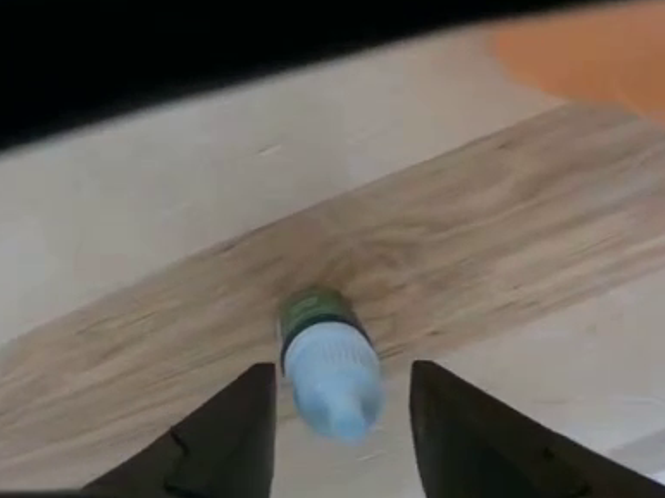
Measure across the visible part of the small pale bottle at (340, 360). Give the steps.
Real size ≈ 1.7 cm
Edge pixels: (287, 382), (373, 347)
Size in the image = √((373 - 287)² + (382 - 347)²) = 93 px
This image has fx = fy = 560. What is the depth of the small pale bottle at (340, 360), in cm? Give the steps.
Distance = focal length · real size / size in the image = 560 · 1.7 / 93 = 10.2 cm
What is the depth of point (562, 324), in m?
0.14
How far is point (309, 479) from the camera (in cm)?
14.8
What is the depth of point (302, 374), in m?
0.10
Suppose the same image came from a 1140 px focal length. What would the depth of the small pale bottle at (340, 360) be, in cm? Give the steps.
Distance = focal length · real size / size in the image = 1140 · 1.7 / 93 = 20.8 cm
